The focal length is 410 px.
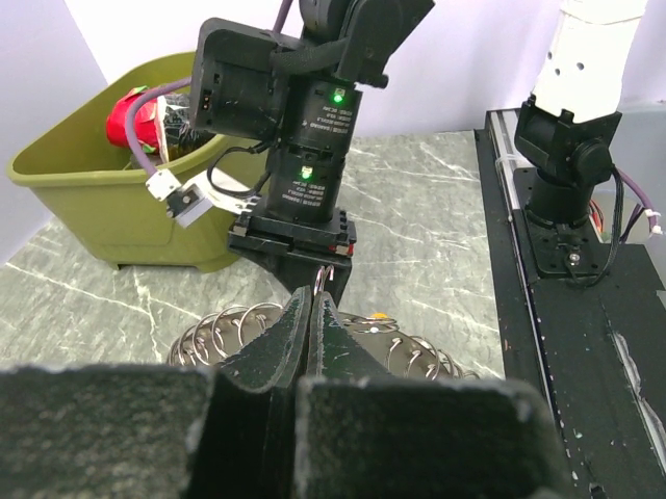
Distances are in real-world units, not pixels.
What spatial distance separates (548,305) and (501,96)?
43.3 centimetres

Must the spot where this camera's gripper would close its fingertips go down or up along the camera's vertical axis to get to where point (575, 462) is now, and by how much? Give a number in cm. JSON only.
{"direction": "down", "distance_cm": 14.2}

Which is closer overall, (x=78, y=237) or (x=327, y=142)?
(x=327, y=142)

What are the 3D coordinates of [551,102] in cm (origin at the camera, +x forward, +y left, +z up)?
(38.6, -21.0, 14.3)

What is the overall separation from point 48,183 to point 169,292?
0.179m

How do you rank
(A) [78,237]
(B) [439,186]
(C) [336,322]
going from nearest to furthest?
(C) [336,322], (A) [78,237], (B) [439,186]

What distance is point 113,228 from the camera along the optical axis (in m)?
0.478

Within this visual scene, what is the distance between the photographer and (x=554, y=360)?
367 mm

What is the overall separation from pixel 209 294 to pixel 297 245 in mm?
223

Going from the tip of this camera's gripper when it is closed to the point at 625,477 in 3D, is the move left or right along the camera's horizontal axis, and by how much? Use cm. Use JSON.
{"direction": "right", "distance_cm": 22.0}

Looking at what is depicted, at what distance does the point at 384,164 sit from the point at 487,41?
252 mm

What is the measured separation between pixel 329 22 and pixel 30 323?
52.4cm

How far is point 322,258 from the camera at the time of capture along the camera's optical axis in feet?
1.055

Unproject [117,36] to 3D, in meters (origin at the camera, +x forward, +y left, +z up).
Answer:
(0.725, 0.386, 0.388)

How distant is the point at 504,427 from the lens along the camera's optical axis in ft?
0.100

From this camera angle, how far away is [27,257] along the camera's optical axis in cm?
62.5

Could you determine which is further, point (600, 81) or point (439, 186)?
point (439, 186)

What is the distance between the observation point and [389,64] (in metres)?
0.683

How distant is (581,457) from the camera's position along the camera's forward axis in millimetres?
308

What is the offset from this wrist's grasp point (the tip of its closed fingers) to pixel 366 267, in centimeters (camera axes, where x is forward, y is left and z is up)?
(34.2, -4.8, -0.1)

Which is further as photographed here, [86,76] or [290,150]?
[86,76]

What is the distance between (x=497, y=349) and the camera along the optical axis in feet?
1.261

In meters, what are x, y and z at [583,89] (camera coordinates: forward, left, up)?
(0.359, -0.224, 0.145)

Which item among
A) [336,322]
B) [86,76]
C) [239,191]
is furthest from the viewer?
[86,76]

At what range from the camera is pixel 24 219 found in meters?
0.656

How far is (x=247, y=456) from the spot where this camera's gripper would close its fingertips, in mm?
99

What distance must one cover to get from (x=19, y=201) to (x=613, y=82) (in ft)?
2.651
